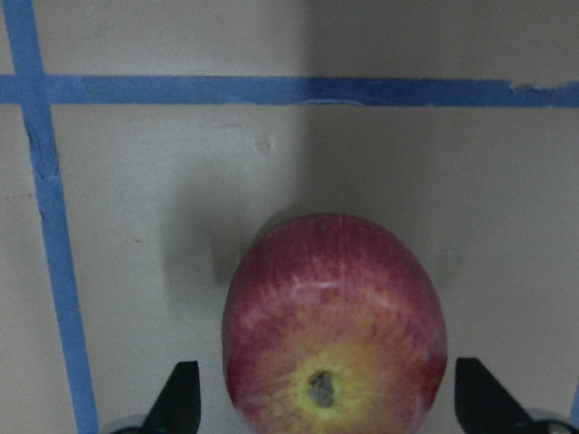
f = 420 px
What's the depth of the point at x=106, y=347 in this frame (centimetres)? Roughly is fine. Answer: 18cm
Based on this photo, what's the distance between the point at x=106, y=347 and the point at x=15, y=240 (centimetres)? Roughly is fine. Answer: 6cm
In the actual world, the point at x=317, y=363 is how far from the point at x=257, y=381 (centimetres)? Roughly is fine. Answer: 2cm
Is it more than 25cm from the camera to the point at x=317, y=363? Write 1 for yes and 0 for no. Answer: 0
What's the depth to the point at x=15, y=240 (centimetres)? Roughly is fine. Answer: 16cm
